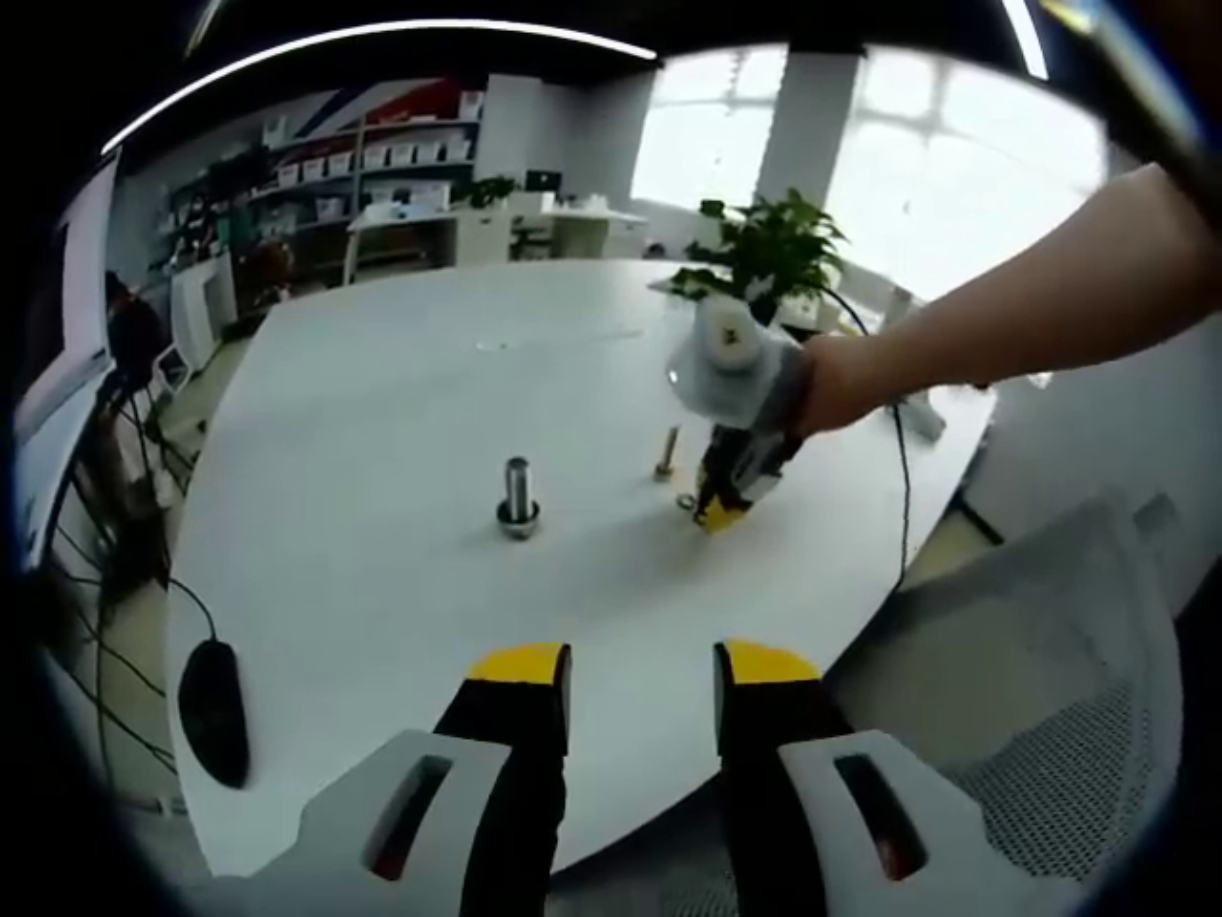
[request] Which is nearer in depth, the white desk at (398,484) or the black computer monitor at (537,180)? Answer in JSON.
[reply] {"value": "white desk"}
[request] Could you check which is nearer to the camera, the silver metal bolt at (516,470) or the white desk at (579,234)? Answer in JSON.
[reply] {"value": "silver metal bolt"}
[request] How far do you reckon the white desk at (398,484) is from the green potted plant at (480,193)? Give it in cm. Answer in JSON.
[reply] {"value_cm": 329.0}
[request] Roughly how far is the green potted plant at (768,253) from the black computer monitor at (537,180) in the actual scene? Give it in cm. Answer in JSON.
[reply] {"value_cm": 318.5}
